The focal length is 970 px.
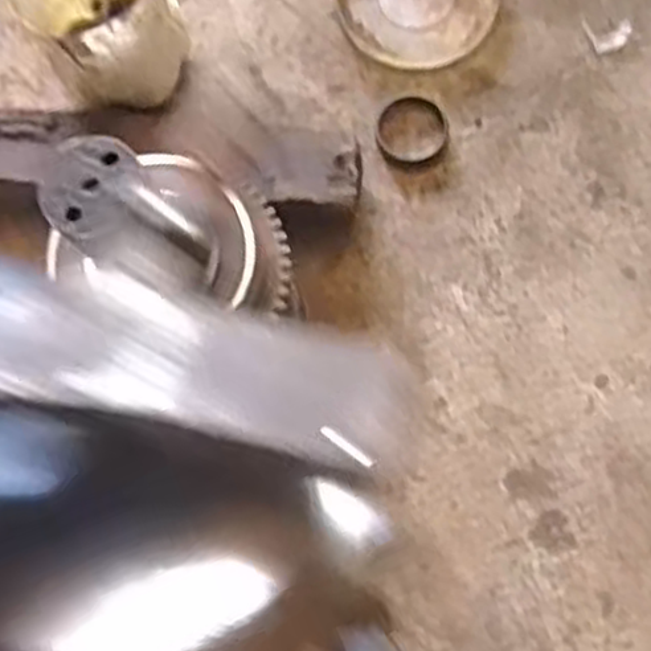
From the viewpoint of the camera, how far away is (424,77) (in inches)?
26.20

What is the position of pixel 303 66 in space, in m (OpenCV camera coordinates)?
(-0.015, -0.183, 0.677)

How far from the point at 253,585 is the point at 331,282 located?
17.88 inches

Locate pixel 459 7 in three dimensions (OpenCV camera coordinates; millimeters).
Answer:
(96, -227, 675)

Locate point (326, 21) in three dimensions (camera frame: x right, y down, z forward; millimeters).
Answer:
(1, -218, 682)

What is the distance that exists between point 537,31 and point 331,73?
5.88 inches

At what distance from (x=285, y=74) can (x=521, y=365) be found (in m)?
0.261

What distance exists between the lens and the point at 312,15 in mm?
684

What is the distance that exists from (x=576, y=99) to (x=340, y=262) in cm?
20.0

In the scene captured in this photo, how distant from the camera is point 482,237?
64.3cm

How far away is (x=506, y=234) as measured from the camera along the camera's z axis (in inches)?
25.28

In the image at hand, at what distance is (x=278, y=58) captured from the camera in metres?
0.682

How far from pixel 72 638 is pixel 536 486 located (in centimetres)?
46.1

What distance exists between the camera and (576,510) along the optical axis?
0.604 m

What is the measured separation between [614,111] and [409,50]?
5.87 inches

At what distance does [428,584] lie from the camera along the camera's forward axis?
1.960ft

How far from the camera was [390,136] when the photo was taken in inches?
25.87

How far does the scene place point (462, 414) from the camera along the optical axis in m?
0.621
